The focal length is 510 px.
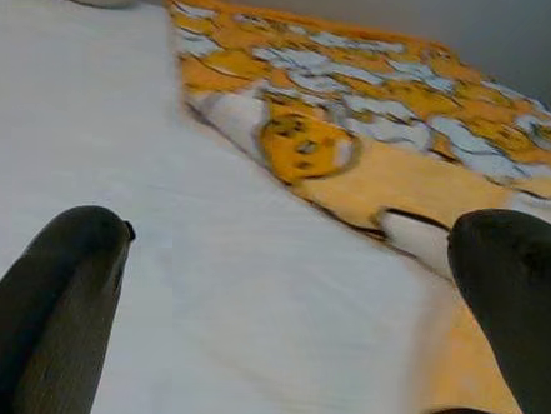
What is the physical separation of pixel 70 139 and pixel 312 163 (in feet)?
0.80

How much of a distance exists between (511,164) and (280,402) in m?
0.51

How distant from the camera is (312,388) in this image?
0.30 metres

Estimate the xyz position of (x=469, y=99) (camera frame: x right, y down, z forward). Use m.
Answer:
(0.340, -0.189, 0.906)

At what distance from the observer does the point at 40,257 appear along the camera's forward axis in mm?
77

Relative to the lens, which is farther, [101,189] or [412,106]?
[412,106]

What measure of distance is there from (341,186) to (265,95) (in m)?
0.25

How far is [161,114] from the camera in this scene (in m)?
0.60

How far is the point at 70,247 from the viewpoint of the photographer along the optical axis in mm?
79

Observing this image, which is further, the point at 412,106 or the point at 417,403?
the point at 412,106

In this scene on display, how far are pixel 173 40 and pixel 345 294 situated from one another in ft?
2.08

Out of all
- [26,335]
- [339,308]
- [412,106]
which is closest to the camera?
[26,335]

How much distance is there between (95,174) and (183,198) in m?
0.08

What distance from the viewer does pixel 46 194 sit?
16.06 inches

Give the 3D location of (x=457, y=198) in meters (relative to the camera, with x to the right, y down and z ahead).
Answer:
(0.170, -0.008, 0.488)

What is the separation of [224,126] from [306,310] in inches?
10.99

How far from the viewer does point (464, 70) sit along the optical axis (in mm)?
1113

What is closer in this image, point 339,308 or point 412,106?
point 339,308

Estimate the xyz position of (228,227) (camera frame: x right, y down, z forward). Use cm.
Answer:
(-4.0, 1.7, 42.6)

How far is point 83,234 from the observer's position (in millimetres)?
85

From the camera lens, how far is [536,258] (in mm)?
80

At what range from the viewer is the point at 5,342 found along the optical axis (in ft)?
0.20

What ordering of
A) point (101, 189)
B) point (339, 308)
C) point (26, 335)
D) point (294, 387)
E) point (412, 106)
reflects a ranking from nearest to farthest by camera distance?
point (26, 335) < point (294, 387) < point (339, 308) < point (101, 189) < point (412, 106)
